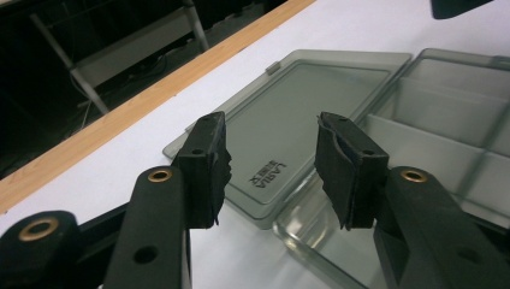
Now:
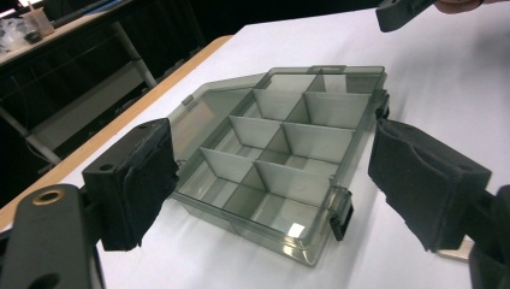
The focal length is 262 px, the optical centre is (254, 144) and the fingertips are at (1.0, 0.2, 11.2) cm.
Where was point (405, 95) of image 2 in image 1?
out of view
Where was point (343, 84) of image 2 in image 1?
out of view
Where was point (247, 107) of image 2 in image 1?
[382, 102]
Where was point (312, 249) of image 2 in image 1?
out of view
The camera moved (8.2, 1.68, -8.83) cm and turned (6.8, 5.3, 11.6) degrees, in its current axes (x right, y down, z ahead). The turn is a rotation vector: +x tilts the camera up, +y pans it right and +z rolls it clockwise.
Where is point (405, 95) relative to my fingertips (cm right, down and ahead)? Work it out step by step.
In image 1: out of view, so can't triangulate
Estimated depth ≈ 27.7 cm
Right of the camera = (x − centre x) × depth / focal length = (405 − 254) × 27.7 / 262 = 16.0 cm
Down from the camera = (y − centre y) × depth / focal length = (95 − 144) × 27.7 / 262 = -5.2 cm
Offset = (right, down, depth) − fingertips = (16.0, -5.2, 27.7) − (1.0, 0.2, 11.2) = (15.0, -5.4, 16.5) cm
Would the fingertips close on that exact spot? no
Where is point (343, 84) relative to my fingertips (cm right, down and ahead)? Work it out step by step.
In image 1: out of view, so can't triangulate
Estimated depth ≈ 28.7 cm
Right of the camera = (x − centre x) × depth / focal length = (343 − 254) × 28.7 / 262 = 9.7 cm
Down from the camera = (y − centre y) × depth / focal length = (84 − 144) × 28.7 / 262 = -6.6 cm
Offset = (right, down, depth) − fingertips = (9.7, -6.6, 28.7) − (1.0, 0.2, 11.2) = (8.7, -6.8, 17.5) cm
Would the fingertips close on that exact spot? no
